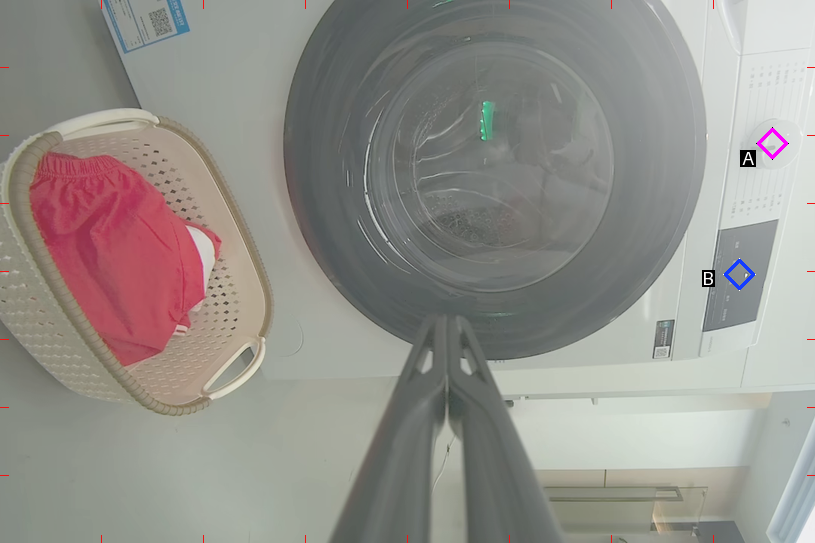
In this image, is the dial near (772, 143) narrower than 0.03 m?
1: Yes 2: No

2: No

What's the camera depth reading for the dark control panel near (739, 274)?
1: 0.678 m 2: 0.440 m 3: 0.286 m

2: 0.440 m

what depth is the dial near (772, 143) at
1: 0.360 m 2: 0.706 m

1: 0.360 m

